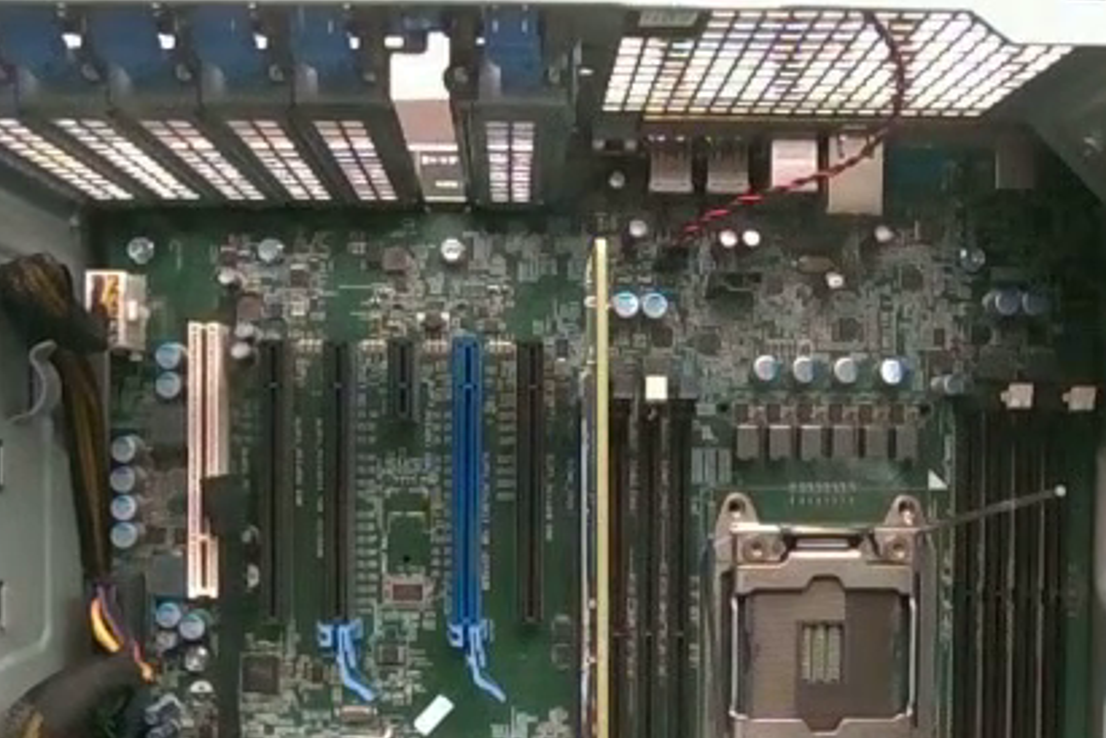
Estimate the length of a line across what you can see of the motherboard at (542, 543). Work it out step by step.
Real span ≈ 31.8 cm
Edge pixels: (117, 552), (1088, 532)
Apparent span = √((1088 − 117)² + (552 − 532)²) = 971 px
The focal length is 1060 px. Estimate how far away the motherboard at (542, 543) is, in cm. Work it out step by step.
Distance = focal length × real span / apparent span = 1060 × 31.8 / 971 = 34.7 cm
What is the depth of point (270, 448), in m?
0.33
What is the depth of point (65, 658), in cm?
32.3
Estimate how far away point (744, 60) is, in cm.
26.5
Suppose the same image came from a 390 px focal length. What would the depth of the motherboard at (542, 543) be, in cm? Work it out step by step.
Distance = focal length × real span / apparent span = 390 × 31.8 / 971 = 12.8 cm
